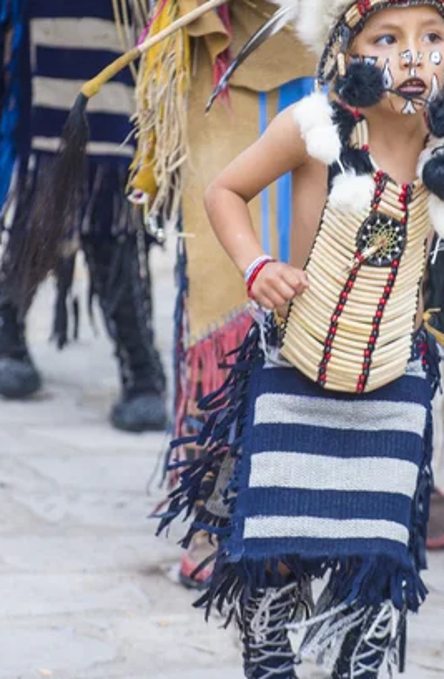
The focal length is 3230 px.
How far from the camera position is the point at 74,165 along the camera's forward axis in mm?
5418

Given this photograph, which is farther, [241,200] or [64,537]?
[64,537]

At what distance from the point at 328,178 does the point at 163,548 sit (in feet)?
6.97

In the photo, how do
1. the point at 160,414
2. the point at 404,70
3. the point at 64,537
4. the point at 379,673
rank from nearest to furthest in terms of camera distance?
the point at 404,70, the point at 379,673, the point at 64,537, the point at 160,414

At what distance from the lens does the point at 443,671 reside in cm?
539

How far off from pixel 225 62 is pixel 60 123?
1884 mm

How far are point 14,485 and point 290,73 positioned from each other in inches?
70.4

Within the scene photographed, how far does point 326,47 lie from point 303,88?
3.94 ft

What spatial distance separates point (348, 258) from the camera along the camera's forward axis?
4.41 m

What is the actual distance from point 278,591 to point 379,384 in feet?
1.22

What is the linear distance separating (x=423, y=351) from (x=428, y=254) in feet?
0.47

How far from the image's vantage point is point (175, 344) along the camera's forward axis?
6210mm

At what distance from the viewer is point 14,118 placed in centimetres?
782

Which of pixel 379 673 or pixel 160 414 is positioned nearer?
pixel 379 673

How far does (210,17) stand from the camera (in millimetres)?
5548

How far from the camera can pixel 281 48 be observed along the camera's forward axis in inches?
223

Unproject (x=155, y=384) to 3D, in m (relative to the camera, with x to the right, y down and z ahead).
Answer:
(-0.17, 0.11, 8.15)

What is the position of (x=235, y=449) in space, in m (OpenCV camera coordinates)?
(0.02, 0.16, 4.68)

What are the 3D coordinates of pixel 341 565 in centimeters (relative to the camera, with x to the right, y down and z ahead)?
(17, 32, 464)

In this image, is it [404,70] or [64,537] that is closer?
[404,70]

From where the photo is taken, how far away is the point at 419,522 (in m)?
4.81

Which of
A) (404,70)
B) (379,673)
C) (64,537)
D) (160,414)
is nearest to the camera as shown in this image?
(404,70)

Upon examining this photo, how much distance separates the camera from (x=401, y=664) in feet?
15.9
